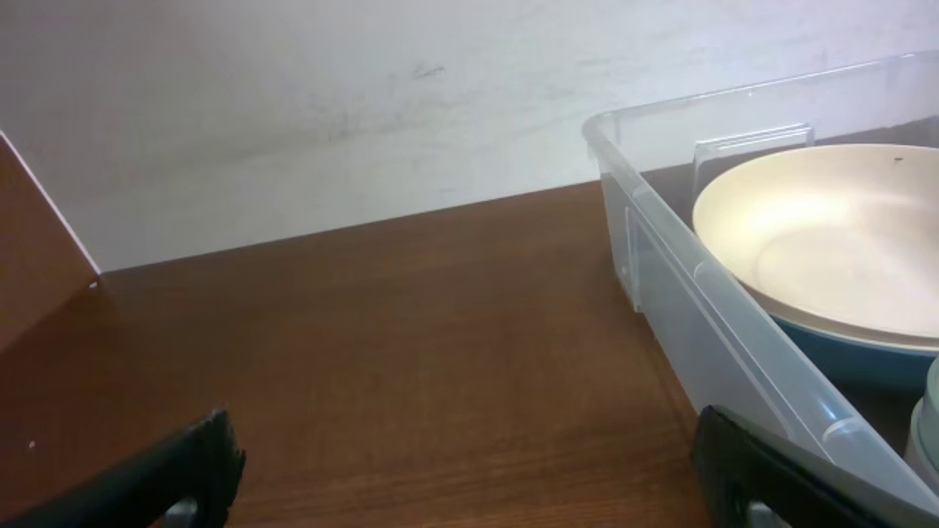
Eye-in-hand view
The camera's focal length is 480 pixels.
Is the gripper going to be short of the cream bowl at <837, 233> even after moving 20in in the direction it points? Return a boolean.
False
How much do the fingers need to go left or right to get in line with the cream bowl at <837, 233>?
27.5cm right
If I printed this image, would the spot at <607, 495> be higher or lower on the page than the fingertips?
Lower
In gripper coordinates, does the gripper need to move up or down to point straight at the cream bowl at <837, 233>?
Down
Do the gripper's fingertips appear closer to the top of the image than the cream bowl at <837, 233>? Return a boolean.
False
